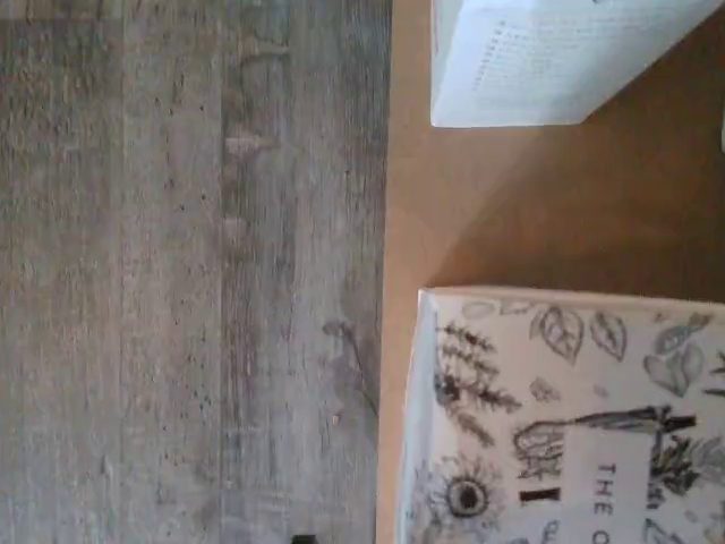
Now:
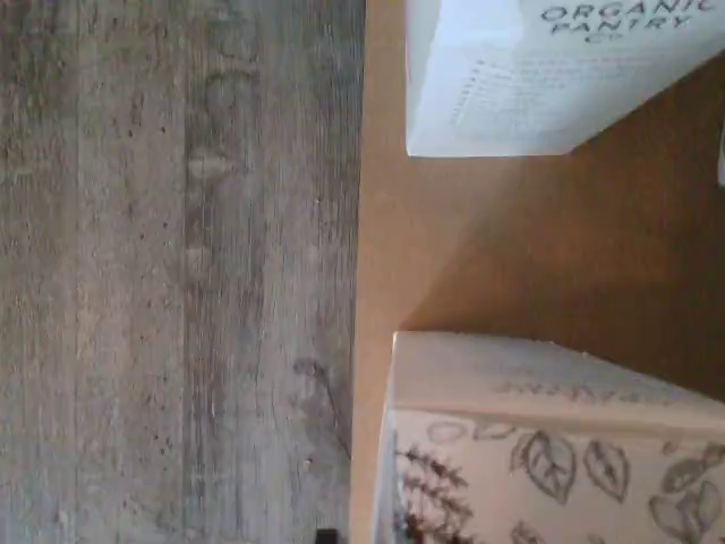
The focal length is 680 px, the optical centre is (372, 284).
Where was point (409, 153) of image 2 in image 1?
[433, 124]
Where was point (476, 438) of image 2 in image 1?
[502, 313]
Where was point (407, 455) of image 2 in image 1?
[445, 329]
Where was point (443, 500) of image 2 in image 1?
[475, 362]
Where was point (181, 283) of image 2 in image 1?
[219, 251]
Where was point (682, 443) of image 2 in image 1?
[671, 314]
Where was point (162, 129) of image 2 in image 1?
[201, 108]
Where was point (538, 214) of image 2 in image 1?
[553, 179]
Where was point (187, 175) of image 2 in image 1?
[224, 150]
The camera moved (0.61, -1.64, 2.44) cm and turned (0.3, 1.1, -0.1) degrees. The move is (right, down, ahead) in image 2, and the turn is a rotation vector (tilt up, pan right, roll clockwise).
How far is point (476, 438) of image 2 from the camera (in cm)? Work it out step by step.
In image 1: (502, 313)
Lens distortion: small
Corrected for the turn = (502, 313) rotated by (-0.3, -1.1, 0.1) degrees = (488, 317)
Disparity in y = 317 - 438 = -121 px
Pixels from centre = 317 - 284 = 33 px
Depth = (focal length * move down - pixels from centre * move ahead) / disparity = (680 * (-1.64) - 33 * 2.44) / (-121) = (-1115.2 - 80.52) / (-121) = -1195.72 / (-121) = 9.9 cm
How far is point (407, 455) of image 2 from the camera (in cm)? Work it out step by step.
In image 1: (445, 329)
Lens distortion: small
Corrected for the turn = (445, 329) rotated by (-0.3, -1.1, 0.1) degrees = (432, 333)
Disparity in y = 333 - 455 = -122 px
Pixels from centre = 333 - 284 = 49 px
Depth = (focal length * move down - pixels from centre * move ahead) / disparity = (680 * (-1.64) - 49 * 2.44) / (-122) = (-1115.2 - 119.56) / (-122) = -1234.76 / (-122) = 10.1 cm
